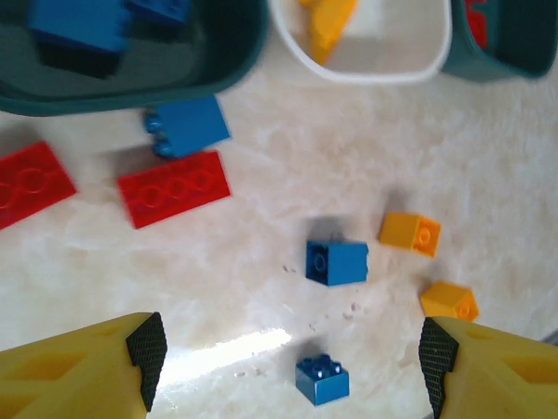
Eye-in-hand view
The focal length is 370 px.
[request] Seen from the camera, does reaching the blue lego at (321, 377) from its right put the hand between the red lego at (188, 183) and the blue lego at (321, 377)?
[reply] no
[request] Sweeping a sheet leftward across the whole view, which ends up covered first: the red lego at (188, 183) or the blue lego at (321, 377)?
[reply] the blue lego
